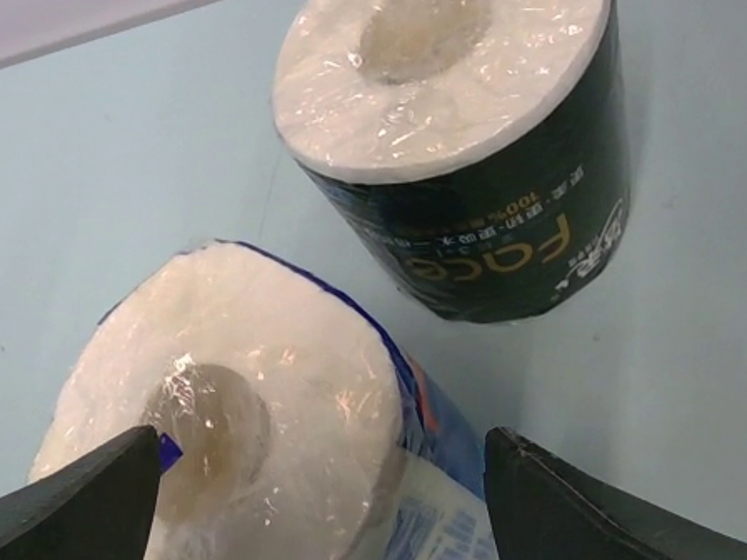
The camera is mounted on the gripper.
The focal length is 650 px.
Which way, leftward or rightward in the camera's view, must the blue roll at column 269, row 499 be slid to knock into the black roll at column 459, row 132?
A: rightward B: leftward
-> A: rightward
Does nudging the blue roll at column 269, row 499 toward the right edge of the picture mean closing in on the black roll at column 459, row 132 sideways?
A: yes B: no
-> A: yes
